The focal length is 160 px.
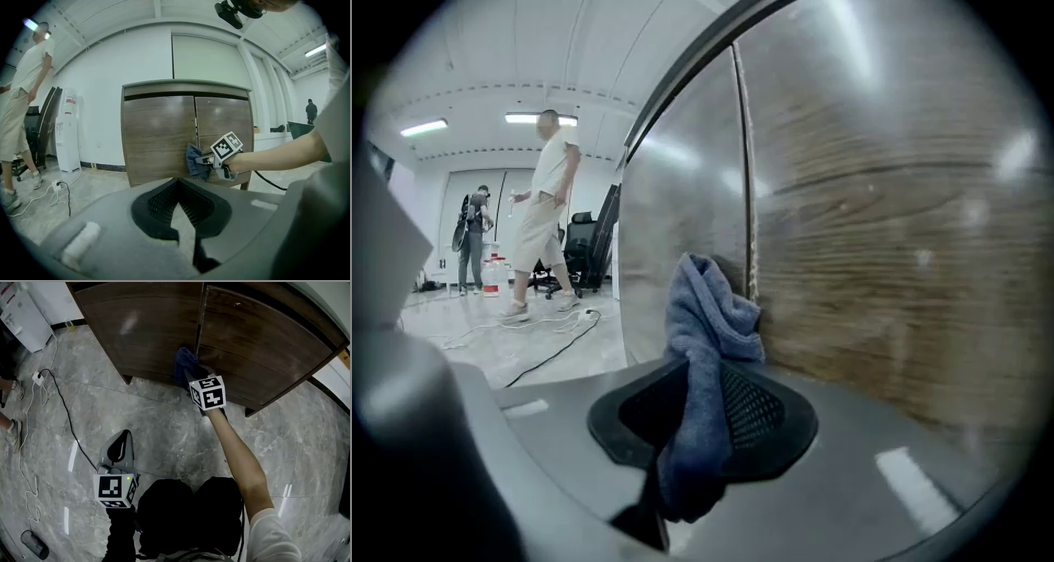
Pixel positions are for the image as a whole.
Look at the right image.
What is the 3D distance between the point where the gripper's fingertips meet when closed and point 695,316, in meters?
0.027

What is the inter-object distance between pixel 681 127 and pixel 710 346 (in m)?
0.218

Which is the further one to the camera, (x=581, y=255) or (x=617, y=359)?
(x=581, y=255)

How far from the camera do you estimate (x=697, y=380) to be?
0.095m

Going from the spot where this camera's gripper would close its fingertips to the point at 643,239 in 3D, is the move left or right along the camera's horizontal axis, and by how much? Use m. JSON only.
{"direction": "left", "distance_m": 0.088}

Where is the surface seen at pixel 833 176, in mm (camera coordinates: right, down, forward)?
(52, -42, 53)

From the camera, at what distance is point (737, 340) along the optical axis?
0.098 meters

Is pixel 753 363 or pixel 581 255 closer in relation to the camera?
pixel 753 363

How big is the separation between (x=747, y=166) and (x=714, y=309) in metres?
0.092

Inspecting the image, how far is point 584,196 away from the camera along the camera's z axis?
2720 millimetres

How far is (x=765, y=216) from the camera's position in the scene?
0.267 feet

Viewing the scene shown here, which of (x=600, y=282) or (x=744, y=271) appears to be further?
(x=600, y=282)

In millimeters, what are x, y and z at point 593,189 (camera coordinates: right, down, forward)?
(-2424, -1848, 2823)

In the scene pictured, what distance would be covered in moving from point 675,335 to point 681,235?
0.281ft

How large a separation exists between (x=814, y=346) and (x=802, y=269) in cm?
3.5

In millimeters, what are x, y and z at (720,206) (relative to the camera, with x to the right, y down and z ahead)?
(8, -49, 106)

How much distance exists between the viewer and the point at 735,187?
0.312 feet

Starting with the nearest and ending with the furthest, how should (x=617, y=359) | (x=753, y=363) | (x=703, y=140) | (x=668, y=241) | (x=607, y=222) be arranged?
(x=753, y=363)
(x=703, y=140)
(x=668, y=241)
(x=617, y=359)
(x=607, y=222)

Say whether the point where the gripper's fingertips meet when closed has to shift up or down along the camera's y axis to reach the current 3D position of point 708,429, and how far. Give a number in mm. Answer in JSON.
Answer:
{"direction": "down", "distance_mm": 42}

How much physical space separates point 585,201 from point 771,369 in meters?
4.056

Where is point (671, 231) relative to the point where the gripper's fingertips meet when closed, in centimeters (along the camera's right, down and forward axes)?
(-3.0, -10.0, 5.2)

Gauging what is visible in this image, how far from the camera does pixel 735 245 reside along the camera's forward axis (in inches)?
3.84

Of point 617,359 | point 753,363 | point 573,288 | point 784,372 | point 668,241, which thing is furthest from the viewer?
point 573,288

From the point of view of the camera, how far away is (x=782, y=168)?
71mm

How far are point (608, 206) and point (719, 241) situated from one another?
9.086 feet

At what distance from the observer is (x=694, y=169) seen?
12.7 cm

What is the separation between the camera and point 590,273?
6.849 feet
